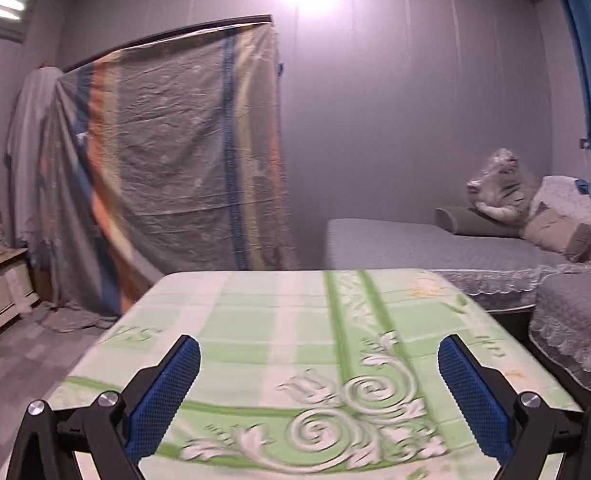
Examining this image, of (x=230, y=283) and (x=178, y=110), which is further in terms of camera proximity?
(x=178, y=110)

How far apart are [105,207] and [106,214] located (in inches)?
1.51

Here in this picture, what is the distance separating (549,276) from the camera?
0.930 m

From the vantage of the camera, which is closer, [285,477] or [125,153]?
[285,477]

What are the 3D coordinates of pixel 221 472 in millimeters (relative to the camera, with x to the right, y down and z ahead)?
(-75, 213, 206)

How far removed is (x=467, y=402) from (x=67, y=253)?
2.112m

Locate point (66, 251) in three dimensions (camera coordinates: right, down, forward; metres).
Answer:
(-1.503, 0.053, 1.498)

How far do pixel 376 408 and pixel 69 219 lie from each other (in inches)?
76.24

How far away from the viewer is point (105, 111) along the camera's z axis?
1308 millimetres

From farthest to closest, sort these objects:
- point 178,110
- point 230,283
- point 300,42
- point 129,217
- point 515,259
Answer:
point 300,42, point 129,217, point 178,110, point 515,259, point 230,283

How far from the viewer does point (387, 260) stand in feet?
3.760

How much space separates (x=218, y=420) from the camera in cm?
27.6

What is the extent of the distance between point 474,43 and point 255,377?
249.2 centimetres

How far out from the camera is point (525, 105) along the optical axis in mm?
1643

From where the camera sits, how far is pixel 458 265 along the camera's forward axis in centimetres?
108.5

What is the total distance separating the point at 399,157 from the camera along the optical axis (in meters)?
1.832

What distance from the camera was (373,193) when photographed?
190.3 cm

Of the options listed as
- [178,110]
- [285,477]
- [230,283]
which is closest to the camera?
[285,477]

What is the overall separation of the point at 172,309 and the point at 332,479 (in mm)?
432

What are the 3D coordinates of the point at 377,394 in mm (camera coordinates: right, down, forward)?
(96, 186, 310)

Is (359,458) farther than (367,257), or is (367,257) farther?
(367,257)

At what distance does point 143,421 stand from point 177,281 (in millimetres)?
652

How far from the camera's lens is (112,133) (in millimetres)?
1338
